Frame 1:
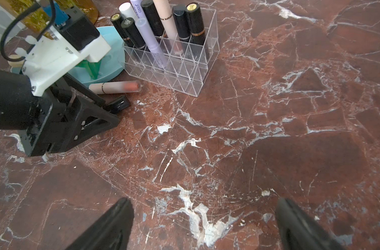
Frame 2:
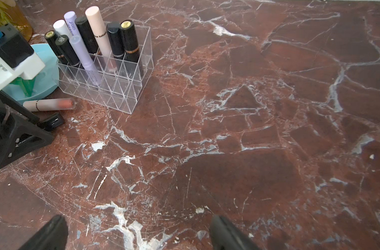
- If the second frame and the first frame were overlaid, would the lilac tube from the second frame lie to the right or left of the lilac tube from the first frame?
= left
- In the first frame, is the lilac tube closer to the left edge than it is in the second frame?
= no
